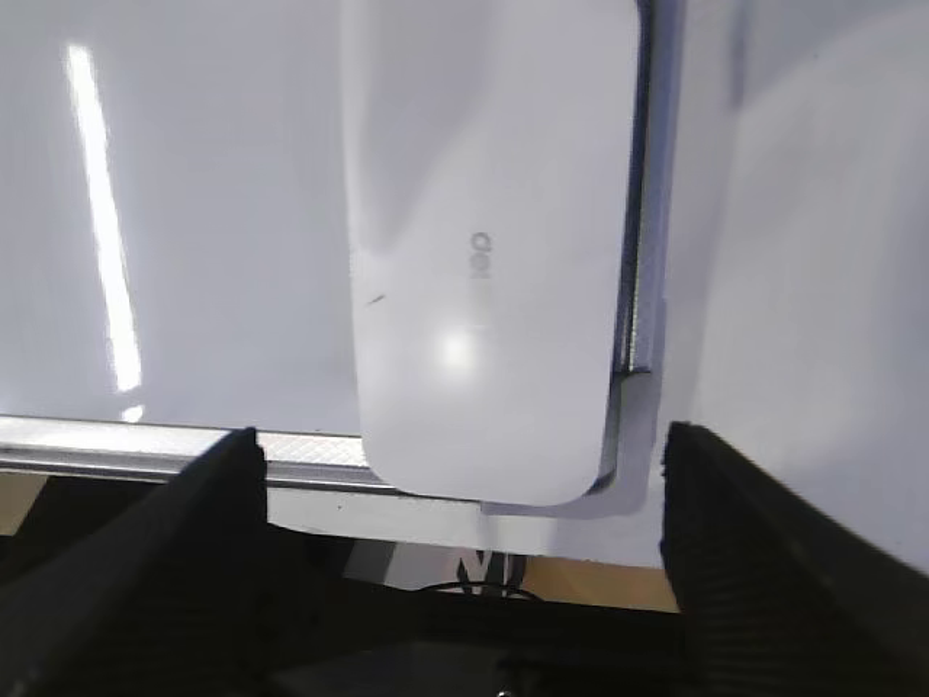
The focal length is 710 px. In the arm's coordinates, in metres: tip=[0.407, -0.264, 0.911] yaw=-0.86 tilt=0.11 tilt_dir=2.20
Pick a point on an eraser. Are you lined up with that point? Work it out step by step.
Eraser: pixel (488, 247)
Going straight down, the gripper lands at: (479, 346)
Gap right in the image ≈ 0.001 m
Gap up in the image ≈ 0.024 m
Image right, in the arm's axes = (cos(yaw), sin(yaw)) = (cos(-0.86), sin(-0.86)) = (0.652, -0.758)
Image up, in the arm's axes = (-sin(yaw), cos(yaw)) = (0.758, 0.652)
Move = gap right × image right + gap up × image up = 0.001 × (0.652, -0.758) + 0.024 × (0.758, 0.652) = (0.019, 0.015) m
Goal = tip + move = (0.407, -0.264) + (0.019, 0.015) = (0.426, -0.249) m
Distance to move = √(0.019² + 0.015²) = 0.024 m
Lined up (within 0.02 m)? 0.024 ≥ 0.02, so no
